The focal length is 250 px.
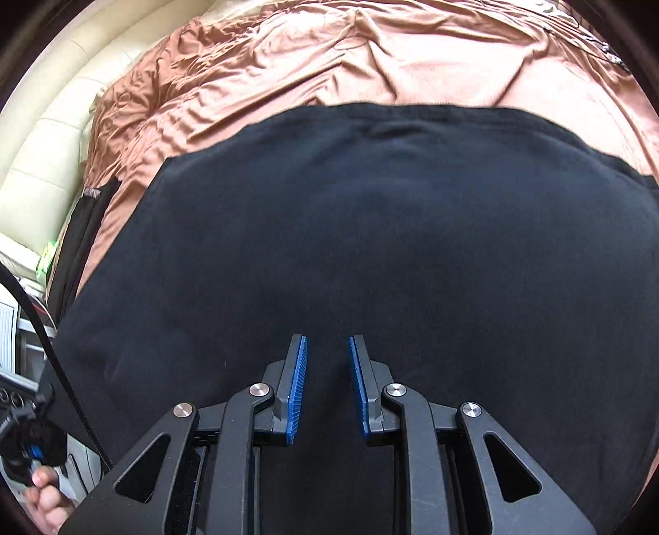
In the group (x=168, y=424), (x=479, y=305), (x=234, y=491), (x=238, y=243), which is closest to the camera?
(x=234, y=491)

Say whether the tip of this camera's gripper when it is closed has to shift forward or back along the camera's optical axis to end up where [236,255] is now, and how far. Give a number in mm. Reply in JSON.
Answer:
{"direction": "forward", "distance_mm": 39}

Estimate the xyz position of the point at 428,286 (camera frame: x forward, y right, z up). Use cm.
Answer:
(13.7, 5.5, -0.5)

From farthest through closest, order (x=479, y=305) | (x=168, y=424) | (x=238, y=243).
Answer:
(x=238, y=243) → (x=479, y=305) → (x=168, y=424)

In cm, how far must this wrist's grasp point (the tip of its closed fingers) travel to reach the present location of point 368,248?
6.1

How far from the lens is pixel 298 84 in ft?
0.746

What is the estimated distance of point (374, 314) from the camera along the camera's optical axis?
140mm

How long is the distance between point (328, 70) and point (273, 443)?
1.061 feet

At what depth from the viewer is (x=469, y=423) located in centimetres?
6.3

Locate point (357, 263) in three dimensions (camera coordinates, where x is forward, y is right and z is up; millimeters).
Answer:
(149, 16, 8)

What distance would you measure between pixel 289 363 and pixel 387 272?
0.075m

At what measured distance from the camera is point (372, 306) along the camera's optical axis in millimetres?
142

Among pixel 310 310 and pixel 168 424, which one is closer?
pixel 168 424

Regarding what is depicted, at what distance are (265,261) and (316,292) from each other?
0.040m

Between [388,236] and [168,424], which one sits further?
[388,236]

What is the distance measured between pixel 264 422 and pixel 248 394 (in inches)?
0.46

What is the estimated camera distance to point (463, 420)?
6.5 cm

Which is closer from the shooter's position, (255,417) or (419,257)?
(255,417)

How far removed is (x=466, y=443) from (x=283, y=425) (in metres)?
0.056

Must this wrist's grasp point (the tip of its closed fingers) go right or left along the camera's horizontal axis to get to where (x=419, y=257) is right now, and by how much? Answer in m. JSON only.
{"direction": "right", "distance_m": 0.049}

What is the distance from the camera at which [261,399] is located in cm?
7.6

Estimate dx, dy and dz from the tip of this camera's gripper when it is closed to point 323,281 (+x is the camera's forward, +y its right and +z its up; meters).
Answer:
(0.022, -0.004, 0.034)

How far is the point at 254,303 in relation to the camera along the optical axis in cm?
15.6

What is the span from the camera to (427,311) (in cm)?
13.4

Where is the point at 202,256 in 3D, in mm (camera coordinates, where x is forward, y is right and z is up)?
(174, -92, 16)

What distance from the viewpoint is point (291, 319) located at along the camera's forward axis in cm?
14.8

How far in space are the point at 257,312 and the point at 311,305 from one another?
0.034m
